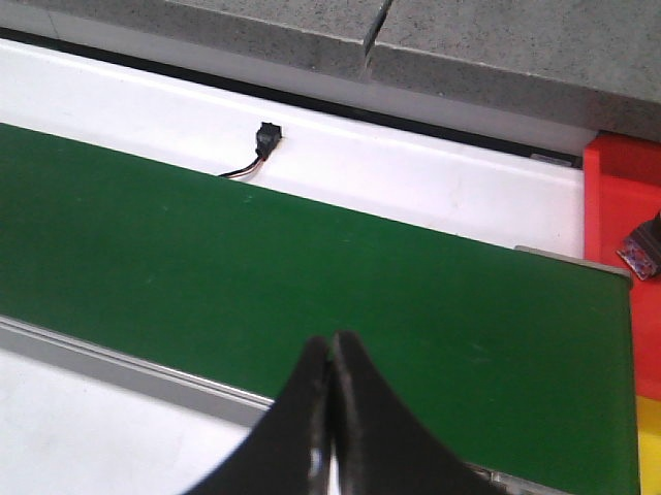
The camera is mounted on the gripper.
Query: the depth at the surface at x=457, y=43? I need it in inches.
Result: 17.8 in
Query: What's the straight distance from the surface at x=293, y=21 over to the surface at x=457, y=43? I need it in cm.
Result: 14.9 cm
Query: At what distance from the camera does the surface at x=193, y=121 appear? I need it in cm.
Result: 52.8 cm
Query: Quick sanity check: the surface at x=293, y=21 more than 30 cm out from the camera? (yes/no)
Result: yes
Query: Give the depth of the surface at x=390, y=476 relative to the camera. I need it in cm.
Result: 6.2 cm
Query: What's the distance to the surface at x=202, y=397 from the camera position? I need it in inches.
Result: 12.5 in
